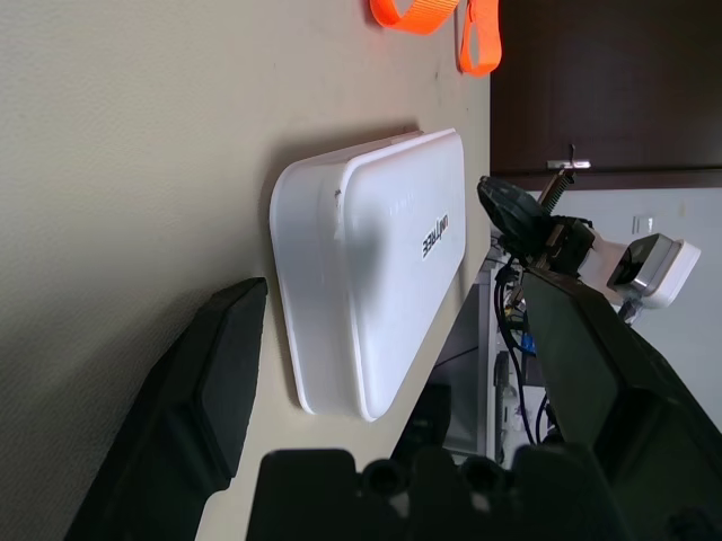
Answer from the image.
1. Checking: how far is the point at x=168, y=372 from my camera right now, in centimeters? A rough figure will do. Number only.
8
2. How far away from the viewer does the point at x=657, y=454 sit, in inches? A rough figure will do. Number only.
3
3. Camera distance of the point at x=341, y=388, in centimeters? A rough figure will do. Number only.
15
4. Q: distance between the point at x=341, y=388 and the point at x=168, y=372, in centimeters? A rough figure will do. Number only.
8
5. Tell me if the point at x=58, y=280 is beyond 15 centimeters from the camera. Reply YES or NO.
NO
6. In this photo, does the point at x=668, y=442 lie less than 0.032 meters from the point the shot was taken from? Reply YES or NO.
NO
